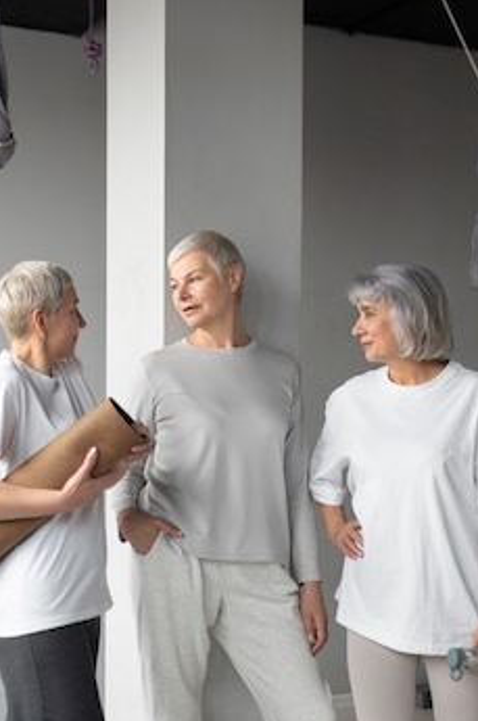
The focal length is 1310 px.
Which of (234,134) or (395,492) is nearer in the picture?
(395,492)

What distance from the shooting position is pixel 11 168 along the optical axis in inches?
183

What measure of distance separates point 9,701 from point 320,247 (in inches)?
120

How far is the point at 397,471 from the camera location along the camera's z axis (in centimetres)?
273

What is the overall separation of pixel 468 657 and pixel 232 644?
61cm

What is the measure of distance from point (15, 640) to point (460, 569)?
3.02 feet

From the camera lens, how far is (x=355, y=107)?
208 inches

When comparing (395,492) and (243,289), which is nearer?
(395,492)

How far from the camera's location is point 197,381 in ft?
9.78

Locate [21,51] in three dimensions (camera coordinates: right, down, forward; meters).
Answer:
(-0.76, -1.08, 4.65)

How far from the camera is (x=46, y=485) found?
95.1 inches

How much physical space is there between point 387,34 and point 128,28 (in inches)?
87.5

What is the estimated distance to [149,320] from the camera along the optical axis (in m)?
3.20

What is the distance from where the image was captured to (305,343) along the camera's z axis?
17.0ft

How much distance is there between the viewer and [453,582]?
106 inches

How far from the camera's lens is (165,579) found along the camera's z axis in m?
2.95

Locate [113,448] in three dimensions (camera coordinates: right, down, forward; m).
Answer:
(-0.24, 0.17, 2.46)

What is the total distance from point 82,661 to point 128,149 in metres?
1.41

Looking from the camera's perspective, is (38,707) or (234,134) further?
(234,134)

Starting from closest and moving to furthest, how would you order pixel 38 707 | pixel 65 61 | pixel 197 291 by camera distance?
pixel 38 707 → pixel 197 291 → pixel 65 61

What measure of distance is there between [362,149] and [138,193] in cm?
221

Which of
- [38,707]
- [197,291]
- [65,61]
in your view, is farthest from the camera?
[65,61]

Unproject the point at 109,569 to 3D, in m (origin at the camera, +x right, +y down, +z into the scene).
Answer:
(-0.34, 0.54, 3.36)
